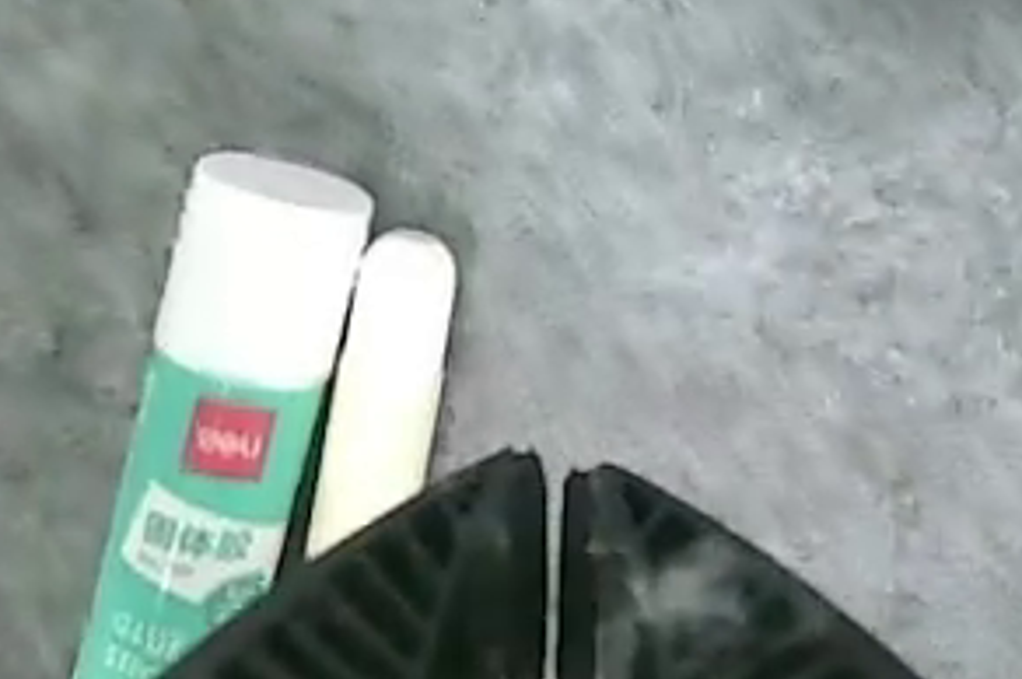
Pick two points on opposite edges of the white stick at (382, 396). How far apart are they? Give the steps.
True size ~ 1.2 cm
Edges: (333, 387), (440, 407)
Apparent size = sqrt((440 - 333)**2 + (407 - 387)**2) = 109 px
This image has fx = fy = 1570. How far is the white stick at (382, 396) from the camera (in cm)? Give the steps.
Distance from the camera = focal length * true size / apparent size = 1570 * 1.2 / 109 = 17.3 cm
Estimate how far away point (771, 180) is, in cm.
18.0
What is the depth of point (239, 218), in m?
0.174
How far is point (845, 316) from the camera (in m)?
0.181
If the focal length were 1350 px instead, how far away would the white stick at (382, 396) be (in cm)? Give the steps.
Distance from the camera = focal length * true size / apparent size = 1350 * 1.2 / 109 = 14.9 cm
